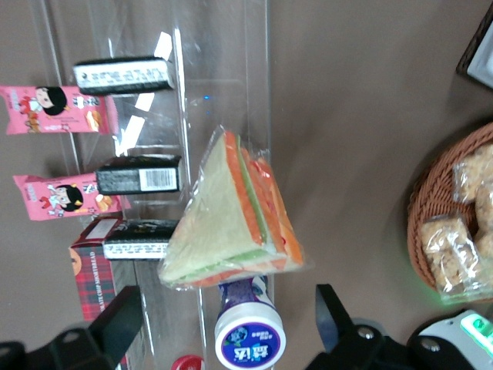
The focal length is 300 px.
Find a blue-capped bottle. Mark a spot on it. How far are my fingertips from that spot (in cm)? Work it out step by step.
Where the fingertips would meet: pixel (231, 287), depth ≈ 15.5 cm
Blue-capped bottle: pixel (248, 331), depth ≈ 22.1 cm
Forward = object depth - fingertip depth = 22.1 - 15.5 = 6.6 cm
Right of the fingertips ≈ 0.9 cm
Down from the fingertips ≈ 5.6 cm
Distance = √(forward² + right² + down²) = √(6.6² + 0.9² + 5.6²) = 8.7 cm
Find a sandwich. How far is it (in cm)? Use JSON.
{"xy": [232, 224], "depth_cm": 19.0}
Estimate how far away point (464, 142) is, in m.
0.392
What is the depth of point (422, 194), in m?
0.398
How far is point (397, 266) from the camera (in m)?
0.500
